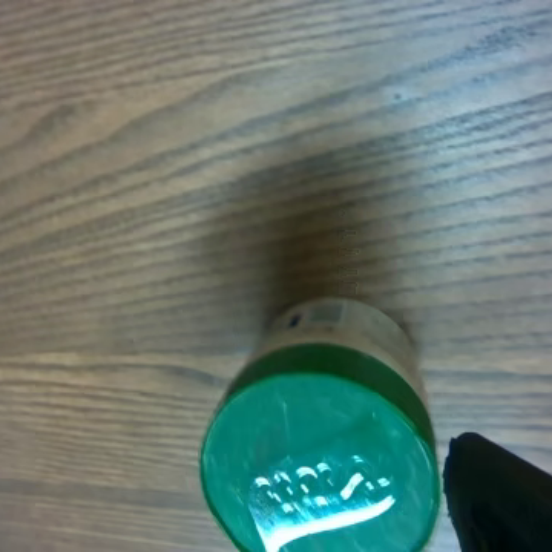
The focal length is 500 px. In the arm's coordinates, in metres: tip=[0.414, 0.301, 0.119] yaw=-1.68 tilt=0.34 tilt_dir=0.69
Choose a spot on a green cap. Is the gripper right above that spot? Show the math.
Green cap: at (321, 474)
Spot straight below the gripper: (265, 376)
Offset right in the image ≈ 0.016 m
Offset up in the image ≈ -0.023 m
Image right, in the arm's axes = (cos(yaw), sin(yaw)) = (cos(-1.68), sin(-1.68)) = (-0.109, -0.994)
Image up, in the arm's axes = (-sin(yaw), cos(yaw)) = (0.994, -0.109)
Move = offset right × image right + offset up × image up = 0.016 × (-0.109, -0.994) + (-0.023) × (0.994, -0.109) = (-0.025, -0.013) m
Goal = tip + move = (0.414, 0.301) + (-0.025, -0.013) = (0.389, 0.288) m
Length of the move = √((-0.025)² + (-0.013)²) = 0.028 m
Lined up (within 0.02 m)? 0.028 ≥ 0.02, so no
